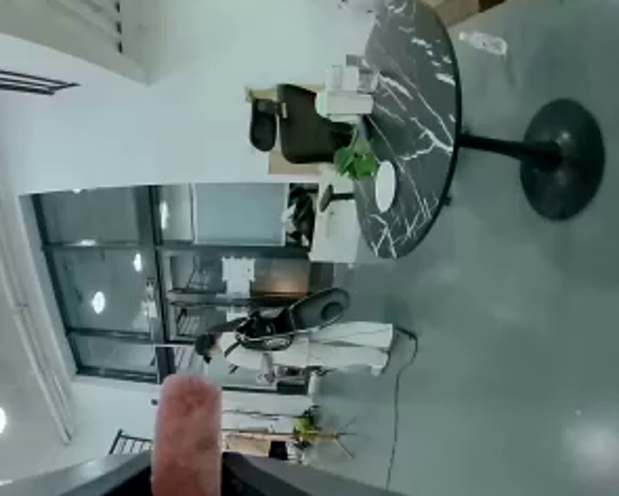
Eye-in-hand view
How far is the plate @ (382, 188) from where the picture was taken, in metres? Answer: Looks like 1.12 m.
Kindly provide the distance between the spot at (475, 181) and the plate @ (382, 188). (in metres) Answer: I'd say 0.97 m.
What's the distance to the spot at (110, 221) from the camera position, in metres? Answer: Approximately 4.07 m.
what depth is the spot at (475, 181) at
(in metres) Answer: Roughly 1.80 m from the viewpoint.
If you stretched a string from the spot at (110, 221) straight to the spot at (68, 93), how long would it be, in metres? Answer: Looks like 1.91 m.
